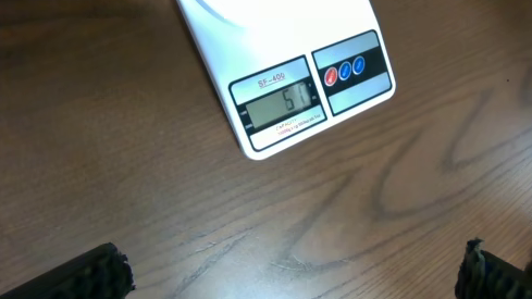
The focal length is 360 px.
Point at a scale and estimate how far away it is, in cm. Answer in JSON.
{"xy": [287, 36], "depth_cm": 27.1}
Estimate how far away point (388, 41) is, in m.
0.336
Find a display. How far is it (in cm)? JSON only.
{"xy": [287, 101], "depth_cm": 27.5}
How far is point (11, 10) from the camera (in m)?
0.225
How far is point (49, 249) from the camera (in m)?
0.226
